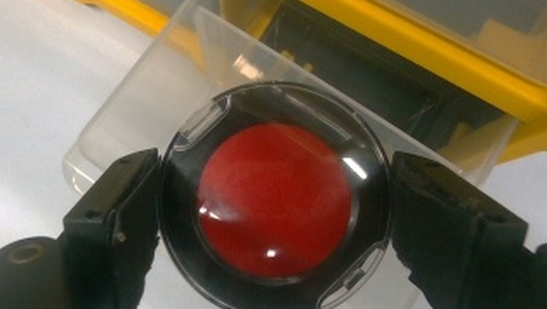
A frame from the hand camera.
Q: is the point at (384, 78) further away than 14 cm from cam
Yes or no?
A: yes
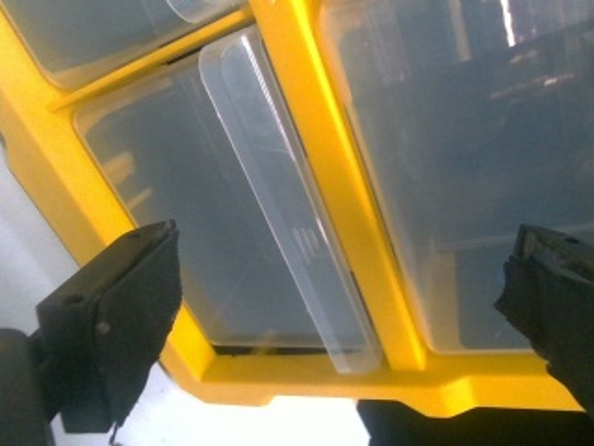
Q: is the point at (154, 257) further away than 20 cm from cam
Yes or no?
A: no
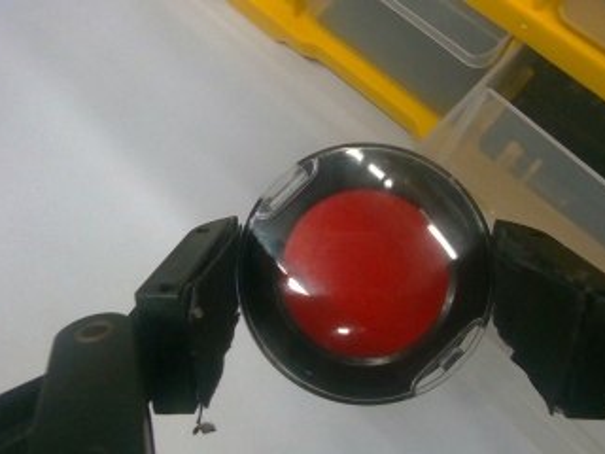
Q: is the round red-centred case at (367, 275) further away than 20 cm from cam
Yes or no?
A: no
